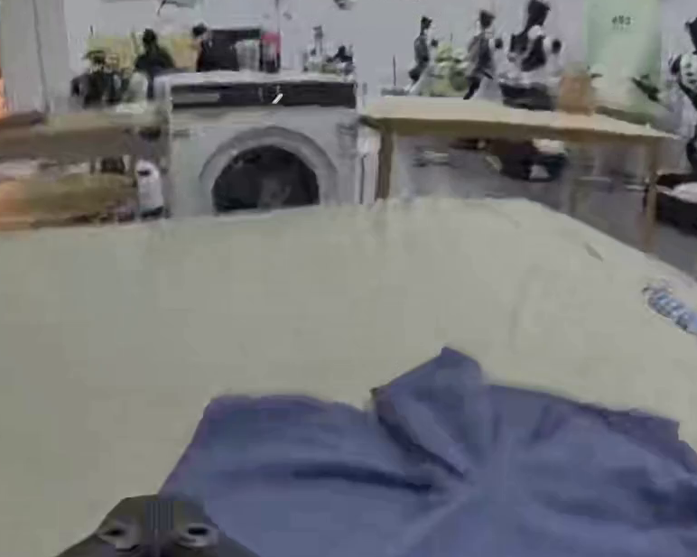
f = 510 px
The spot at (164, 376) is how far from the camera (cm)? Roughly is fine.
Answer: 52 centimeters
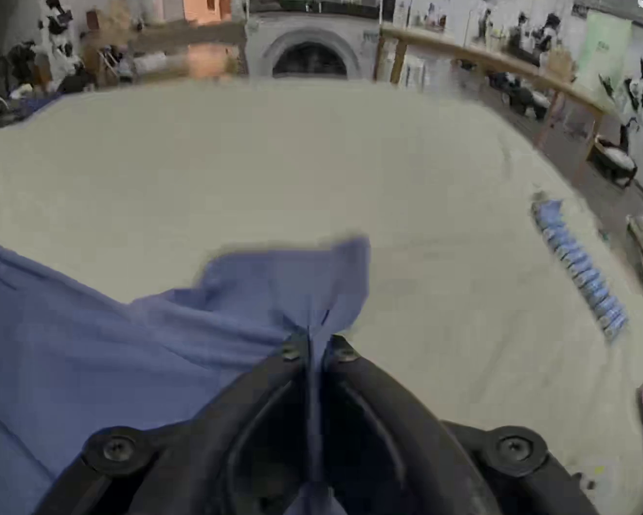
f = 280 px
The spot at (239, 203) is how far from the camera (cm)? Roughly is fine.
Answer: 33 centimeters
